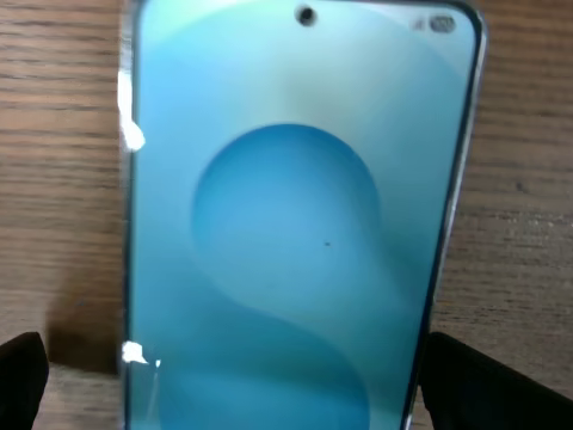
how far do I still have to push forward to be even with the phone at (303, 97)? Approx. 13 mm.
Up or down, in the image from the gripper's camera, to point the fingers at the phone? Up.
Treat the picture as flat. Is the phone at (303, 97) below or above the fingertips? Above.
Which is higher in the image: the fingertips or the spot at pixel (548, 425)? The fingertips.
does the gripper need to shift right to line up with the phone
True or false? True.
